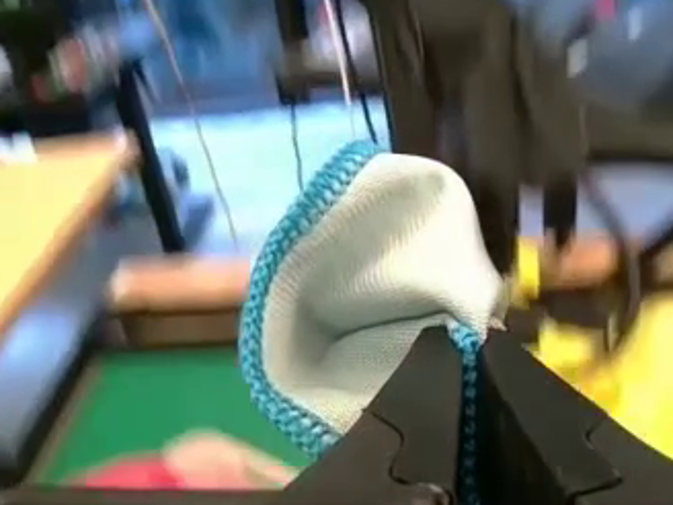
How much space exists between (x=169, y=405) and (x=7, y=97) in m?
1.57

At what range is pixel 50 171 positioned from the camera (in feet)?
3.72

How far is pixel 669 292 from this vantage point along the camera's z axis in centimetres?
66.8

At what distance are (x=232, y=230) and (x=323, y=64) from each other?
60.15 inches

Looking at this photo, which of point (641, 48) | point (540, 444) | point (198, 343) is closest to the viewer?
point (540, 444)

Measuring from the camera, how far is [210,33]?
3263 mm

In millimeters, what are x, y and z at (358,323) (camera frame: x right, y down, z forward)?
(4, 12, 117)

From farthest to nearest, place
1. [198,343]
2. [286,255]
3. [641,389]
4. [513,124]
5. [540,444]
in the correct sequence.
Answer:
1. [198,343]
2. [641,389]
3. [513,124]
4. [286,255]
5. [540,444]

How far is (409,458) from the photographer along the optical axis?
6.4 cm

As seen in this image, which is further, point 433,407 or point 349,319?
point 349,319

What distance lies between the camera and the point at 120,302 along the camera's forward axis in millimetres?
794

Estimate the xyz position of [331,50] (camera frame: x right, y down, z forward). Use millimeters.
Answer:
(-6, -320, 1053)

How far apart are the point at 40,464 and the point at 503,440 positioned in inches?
24.79

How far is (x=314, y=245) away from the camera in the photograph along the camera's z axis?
0.376 ft

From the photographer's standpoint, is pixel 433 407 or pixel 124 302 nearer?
pixel 433 407

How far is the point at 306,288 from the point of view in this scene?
0.382ft

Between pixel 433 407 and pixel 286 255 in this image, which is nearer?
pixel 433 407

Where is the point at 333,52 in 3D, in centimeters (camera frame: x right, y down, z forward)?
(-0.3, -31.4, 104.4)

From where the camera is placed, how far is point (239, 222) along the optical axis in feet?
8.35

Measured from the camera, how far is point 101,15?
258.6 cm

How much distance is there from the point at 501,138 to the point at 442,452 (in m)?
0.30

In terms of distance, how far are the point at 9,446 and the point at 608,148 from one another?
2.525 feet

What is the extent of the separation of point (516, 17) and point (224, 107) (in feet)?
10.40
